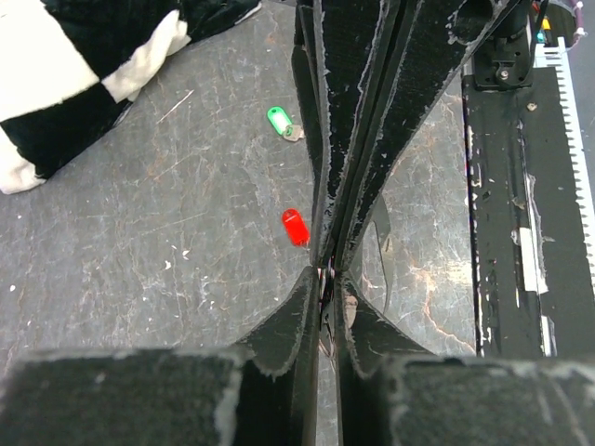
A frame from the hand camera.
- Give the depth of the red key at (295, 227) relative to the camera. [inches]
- 18.5 in
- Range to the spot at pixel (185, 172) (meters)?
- 0.534 m
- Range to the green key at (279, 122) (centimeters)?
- 52.8 cm
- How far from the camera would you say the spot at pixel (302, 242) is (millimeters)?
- 465 mm
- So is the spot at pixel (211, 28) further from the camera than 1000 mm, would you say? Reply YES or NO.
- NO
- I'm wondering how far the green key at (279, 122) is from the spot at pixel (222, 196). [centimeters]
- 12.2 cm
